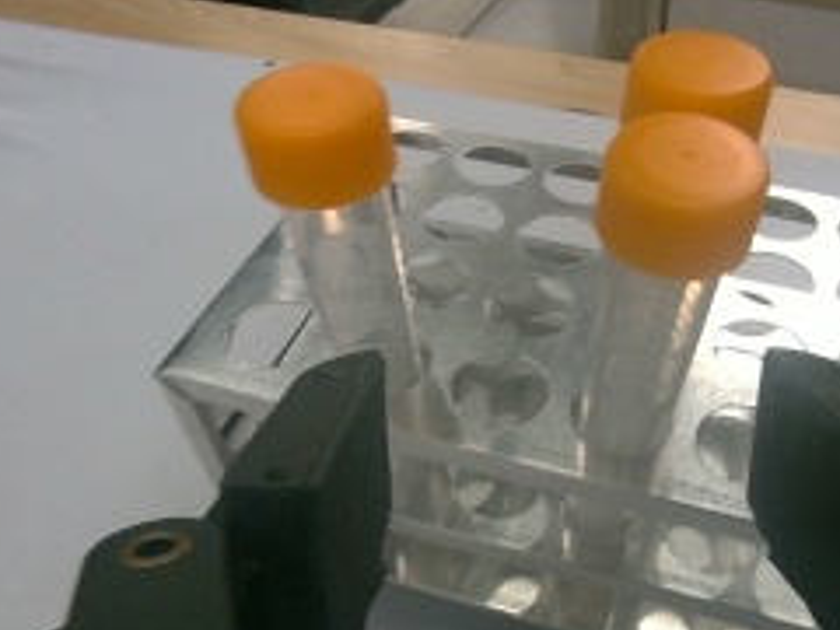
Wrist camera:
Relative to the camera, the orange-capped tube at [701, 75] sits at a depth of 0.106 m.
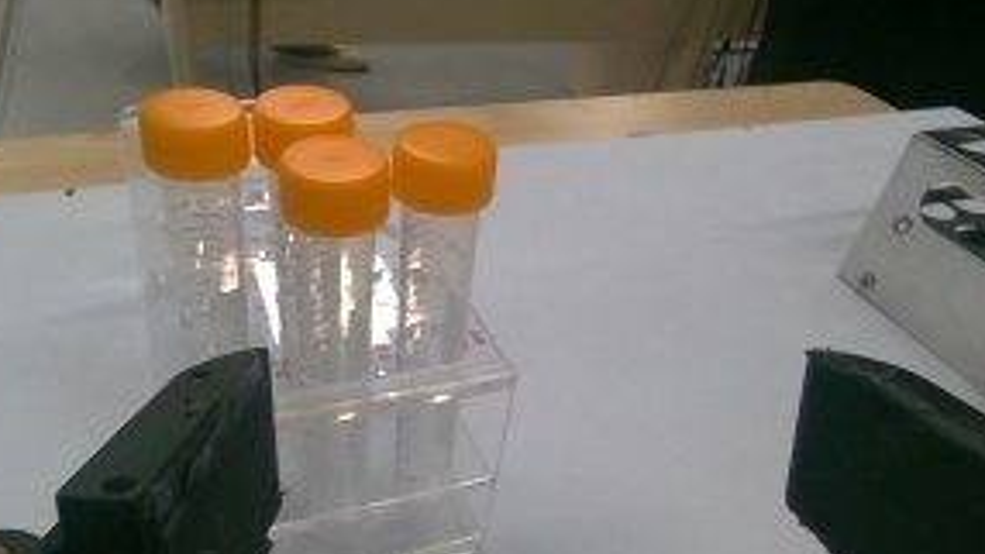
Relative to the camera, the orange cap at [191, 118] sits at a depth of 0.144 m.
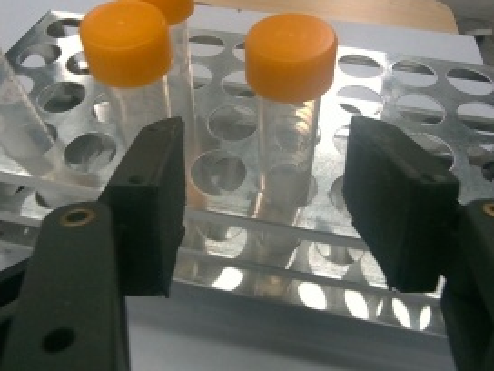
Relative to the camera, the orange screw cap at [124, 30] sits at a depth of 0.089 m.
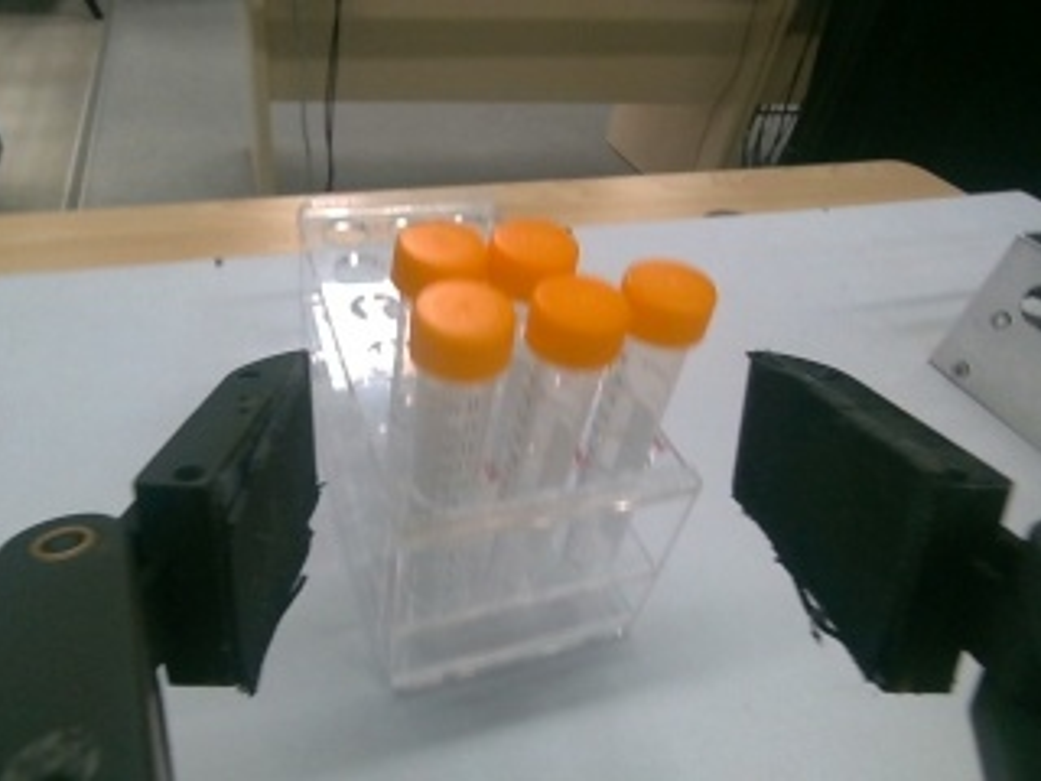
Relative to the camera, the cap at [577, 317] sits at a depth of 0.141 m.
